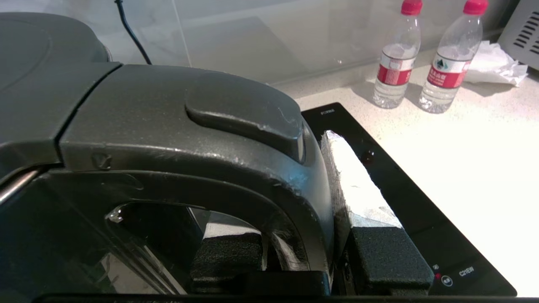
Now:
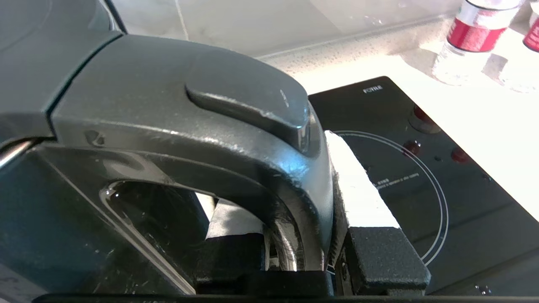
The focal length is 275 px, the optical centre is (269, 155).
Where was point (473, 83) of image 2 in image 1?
[401, 106]
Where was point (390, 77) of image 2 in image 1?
[341, 103]
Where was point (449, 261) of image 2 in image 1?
hidden
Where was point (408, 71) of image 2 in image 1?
[355, 99]
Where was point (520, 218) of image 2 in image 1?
[415, 193]
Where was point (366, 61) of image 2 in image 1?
[325, 91]
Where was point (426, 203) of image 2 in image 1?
hidden
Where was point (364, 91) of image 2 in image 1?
[321, 113]
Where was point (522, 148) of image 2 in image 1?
[426, 150]
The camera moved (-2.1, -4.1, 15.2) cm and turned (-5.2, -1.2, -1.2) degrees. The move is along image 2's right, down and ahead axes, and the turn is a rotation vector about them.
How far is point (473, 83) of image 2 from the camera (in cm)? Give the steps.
In image 1: (401, 106)
Lens distortion: small
Corrected for the turn = (401, 106) rotated by (5.2, 1.2, 1.2) degrees = (412, 82)
Parallax in x = 412 - 473 = -61 px
Pixels from centre = 412 - 269 = 143 px
Depth = (focal length * move right - pixels from centre * move ahead) / parallax = (275 * (-2.1) - 143 * 15.2) / (-61) = (-577.5 - 2173.6) / (-61) = -2751.1 / (-61) = 45.1 cm
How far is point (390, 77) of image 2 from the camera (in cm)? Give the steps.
In image 1: (341, 103)
Lens distortion: small
Corrected for the turn = (341, 103) rotated by (5.2, 1.2, 1.2) degrees = (350, 78)
Parallax in x = 350 - 390 = -40 px
Pixels from centre = 350 - 269 = 81 px
Depth = (focal length * move right - pixels from centre * move ahead) / parallax = (275 * (-2.1) - 81 * 15.2) / (-40) = (-577.5 - 1231.2) / (-40) = -1808.7 / (-40) = 45.2 cm
